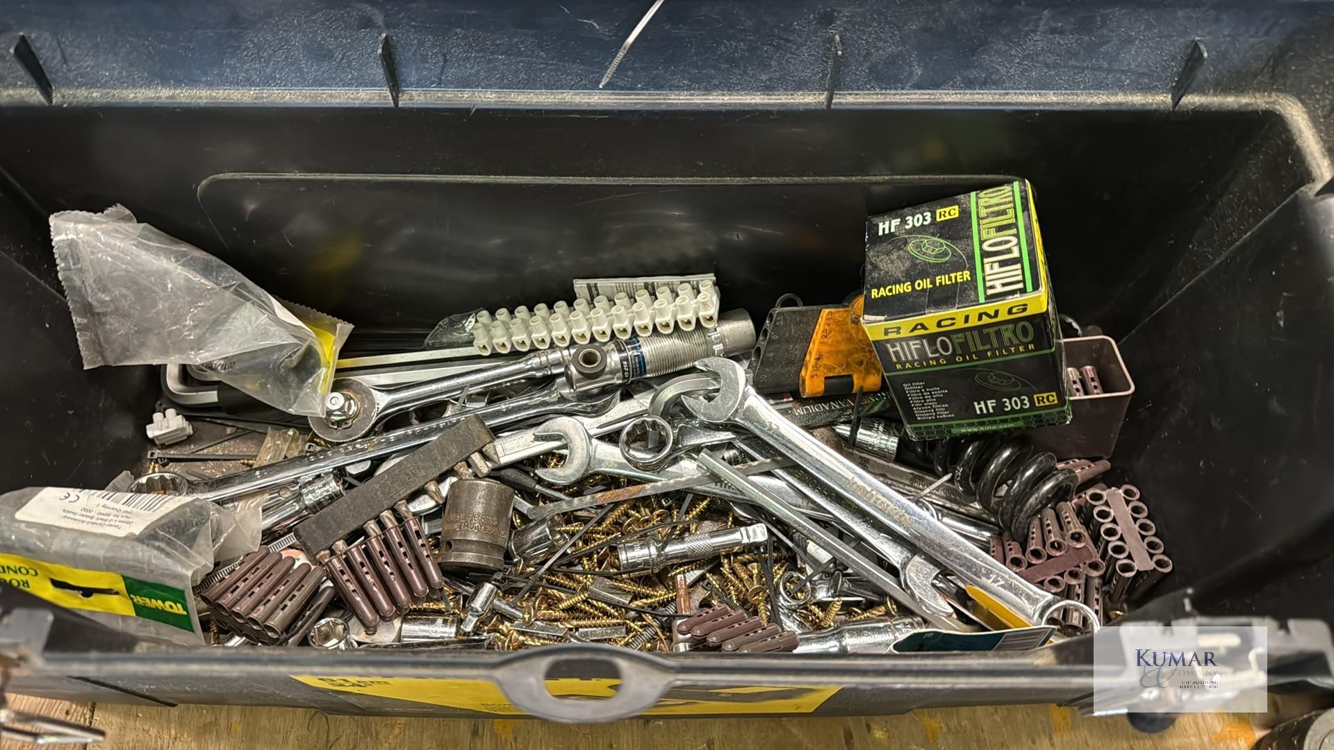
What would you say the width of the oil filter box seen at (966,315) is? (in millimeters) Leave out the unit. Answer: 70
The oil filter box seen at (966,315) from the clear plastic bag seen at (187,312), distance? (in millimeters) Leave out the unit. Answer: 310
